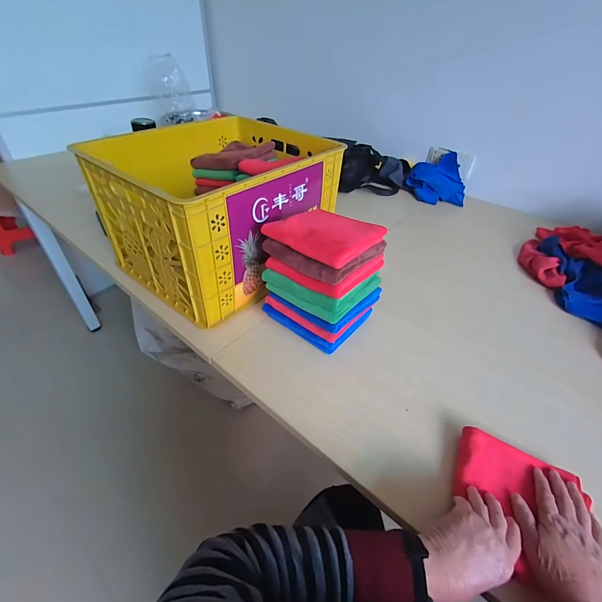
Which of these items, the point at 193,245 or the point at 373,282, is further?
the point at 373,282

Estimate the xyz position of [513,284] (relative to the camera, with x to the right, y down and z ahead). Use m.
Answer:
(0.569, -0.043, 0.860)

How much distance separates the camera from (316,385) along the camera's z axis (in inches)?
23.95

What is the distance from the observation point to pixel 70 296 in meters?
1.63

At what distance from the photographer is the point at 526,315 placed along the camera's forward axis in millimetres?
758

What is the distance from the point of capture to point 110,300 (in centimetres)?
198.1

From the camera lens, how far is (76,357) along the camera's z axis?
6.082 feet

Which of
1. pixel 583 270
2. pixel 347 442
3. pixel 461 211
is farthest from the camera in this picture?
pixel 461 211

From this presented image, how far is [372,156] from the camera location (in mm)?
1494

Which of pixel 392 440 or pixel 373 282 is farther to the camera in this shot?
pixel 373 282

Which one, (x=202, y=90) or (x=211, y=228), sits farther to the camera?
(x=202, y=90)

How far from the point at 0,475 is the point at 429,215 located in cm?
242.6

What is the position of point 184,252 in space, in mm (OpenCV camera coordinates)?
(-208, -86, 574)

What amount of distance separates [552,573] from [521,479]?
117mm

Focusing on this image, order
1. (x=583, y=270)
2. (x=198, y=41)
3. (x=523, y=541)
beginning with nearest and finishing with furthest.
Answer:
(x=523, y=541)
(x=583, y=270)
(x=198, y=41)

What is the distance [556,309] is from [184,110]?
6.108 ft

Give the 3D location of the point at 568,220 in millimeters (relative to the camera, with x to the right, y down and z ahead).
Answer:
(1223, -367, 1473)

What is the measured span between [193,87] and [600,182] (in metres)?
2.42

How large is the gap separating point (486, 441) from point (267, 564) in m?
0.37

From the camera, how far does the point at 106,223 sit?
77.2 cm

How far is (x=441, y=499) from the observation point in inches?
17.66

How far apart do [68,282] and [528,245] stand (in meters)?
1.98

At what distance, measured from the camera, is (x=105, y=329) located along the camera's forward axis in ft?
6.20
